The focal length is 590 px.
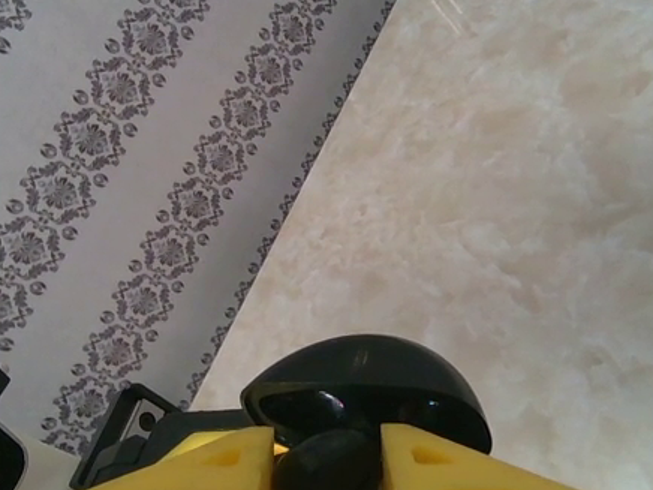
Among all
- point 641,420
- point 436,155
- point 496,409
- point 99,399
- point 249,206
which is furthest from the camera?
point 249,206

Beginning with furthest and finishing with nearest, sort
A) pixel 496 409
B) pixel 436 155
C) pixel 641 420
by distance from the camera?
1. pixel 436 155
2. pixel 496 409
3. pixel 641 420

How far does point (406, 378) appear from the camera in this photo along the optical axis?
0.317 ft

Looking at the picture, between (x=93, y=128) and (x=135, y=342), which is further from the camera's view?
(x=135, y=342)

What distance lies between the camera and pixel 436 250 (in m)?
0.49

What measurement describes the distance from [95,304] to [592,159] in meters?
0.48

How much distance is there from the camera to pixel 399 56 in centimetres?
64.8

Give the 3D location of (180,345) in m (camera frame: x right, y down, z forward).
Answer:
(-0.167, 0.114, 0.674)

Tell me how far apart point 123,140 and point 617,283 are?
0.47 metres

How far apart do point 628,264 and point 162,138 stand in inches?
17.96

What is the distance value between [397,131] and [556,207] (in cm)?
20.7

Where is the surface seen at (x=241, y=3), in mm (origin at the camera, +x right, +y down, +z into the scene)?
(-94, -269, 650)

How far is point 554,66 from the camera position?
19.37 inches

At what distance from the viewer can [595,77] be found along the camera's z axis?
18.08 inches

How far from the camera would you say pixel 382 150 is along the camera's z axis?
1.948 ft

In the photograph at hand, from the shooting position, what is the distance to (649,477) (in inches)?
12.58

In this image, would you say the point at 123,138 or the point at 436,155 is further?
the point at 123,138

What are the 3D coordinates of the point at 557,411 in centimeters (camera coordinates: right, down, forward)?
(14.4, 10.3, 36.7)

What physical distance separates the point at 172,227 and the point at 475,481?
602 mm

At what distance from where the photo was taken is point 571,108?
0.46m

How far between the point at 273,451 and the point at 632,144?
411 millimetres

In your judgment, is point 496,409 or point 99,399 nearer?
point 496,409

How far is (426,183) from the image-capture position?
0.53m
